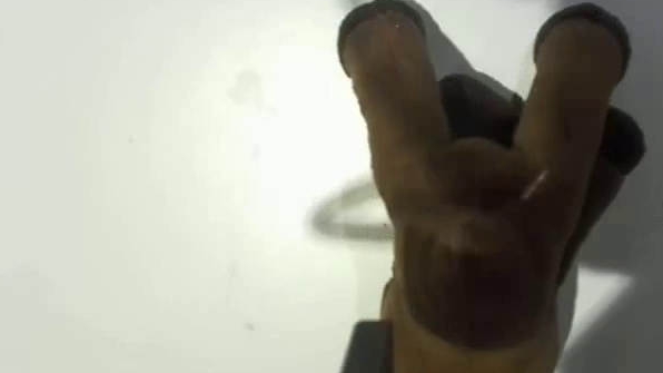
Input: Checking: how far is the point at column 274, row 274 from my camera right now?
Output: It's about 31.5 cm away.
Input: How much distance separates the camera from the point at column 250, row 117?
Output: About 30.9 cm.
Input: What's the z-distance of the point at column 317, row 268 from the camera?
Output: The depth is 31.2 cm.
Input: Please tell me the depth of the point at column 548, row 200 as seen from the camera.
Output: About 21.1 cm.
Input: Report the depth value at the point at column 554, row 65.
Output: That's 23.9 cm.
Input: The point at column 274, row 274 is how far from the point at column 516, row 259?
Output: Close to 13.1 cm.
Input: Estimate, in the real 3D scene, the distance from the point at column 317, row 268 to the point at column 554, row 65.
Output: It's about 12.2 cm.
Input: Please compute the straight-line distance between the point at column 250, row 117 and the point at column 643, row 203.
Output: Just about 14.8 cm.
